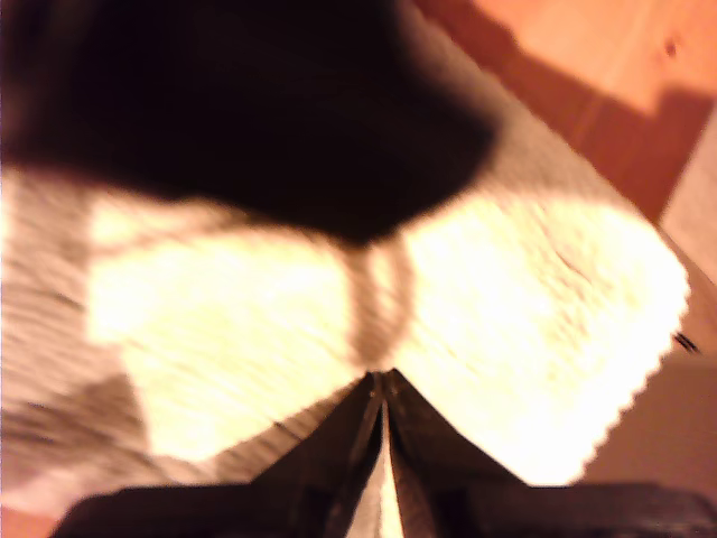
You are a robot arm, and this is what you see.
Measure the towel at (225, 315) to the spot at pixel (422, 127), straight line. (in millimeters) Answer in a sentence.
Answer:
The distance of the towel at (225, 315) from the spot at pixel (422, 127) is about 76 mm.
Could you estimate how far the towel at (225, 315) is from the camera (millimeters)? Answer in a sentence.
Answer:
From the viewpoint of this photo, the towel at (225, 315) is 126 mm away.
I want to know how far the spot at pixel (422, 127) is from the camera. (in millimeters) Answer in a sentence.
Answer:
From the look of it, the spot at pixel (422, 127) is 146 mm from the camera.
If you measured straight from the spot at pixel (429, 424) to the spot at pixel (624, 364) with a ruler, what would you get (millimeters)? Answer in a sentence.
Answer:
The 3D distance between the spot at pixel (429, 424) and the spot at pixel (624, 364) comes to 96 mm.
